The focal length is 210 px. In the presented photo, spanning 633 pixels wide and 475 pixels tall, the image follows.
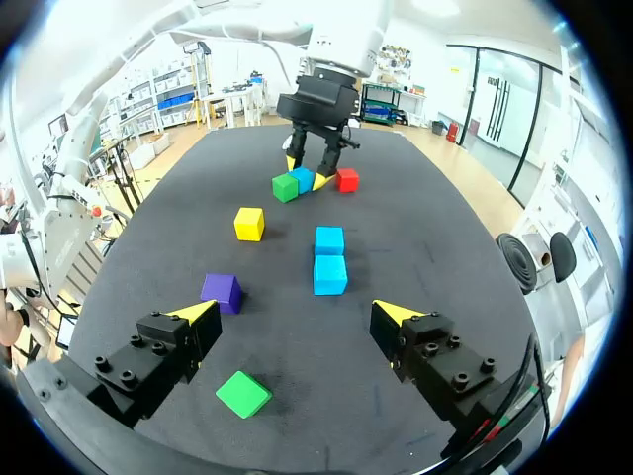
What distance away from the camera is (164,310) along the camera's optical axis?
184 mm

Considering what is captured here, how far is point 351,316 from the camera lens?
7.61 inches

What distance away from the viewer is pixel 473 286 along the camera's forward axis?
0.680 feet

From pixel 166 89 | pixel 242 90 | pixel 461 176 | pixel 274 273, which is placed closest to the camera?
pixel 274 273

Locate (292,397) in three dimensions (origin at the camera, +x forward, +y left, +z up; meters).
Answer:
(0.135, 0.009, -0.142)

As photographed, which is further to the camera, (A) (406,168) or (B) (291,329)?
(A) (406,168)

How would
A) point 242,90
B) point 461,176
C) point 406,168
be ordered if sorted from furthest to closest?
point 461,176 → point 242,90 → point 406,168

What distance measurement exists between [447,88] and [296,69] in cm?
343.5

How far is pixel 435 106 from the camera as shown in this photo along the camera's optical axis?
11.567ft

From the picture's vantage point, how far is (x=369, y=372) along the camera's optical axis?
150 mm

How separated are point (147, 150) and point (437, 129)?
5.453 m

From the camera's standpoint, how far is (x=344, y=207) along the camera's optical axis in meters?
0.318

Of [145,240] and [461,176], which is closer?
[145,240]

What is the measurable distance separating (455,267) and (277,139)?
502mm

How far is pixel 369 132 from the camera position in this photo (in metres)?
0.605

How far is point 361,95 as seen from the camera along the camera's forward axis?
3.224m

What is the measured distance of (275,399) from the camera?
133mm

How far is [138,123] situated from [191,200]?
16.886 feet

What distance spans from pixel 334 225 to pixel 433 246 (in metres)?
0.151

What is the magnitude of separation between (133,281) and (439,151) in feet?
12.198

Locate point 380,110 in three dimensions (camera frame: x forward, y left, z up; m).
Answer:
(3.377, -1.508, 2.322)

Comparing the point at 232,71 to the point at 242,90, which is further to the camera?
the point at 232,71

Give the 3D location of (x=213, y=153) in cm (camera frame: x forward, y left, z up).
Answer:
(46.8, 22.5, 19.2)
